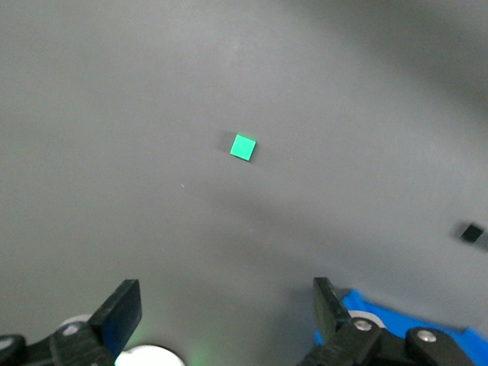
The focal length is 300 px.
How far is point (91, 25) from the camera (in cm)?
49.6
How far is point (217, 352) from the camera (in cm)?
66.8
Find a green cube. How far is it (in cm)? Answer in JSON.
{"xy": [242, 146], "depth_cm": 51.1}
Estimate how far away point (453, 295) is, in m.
0.609
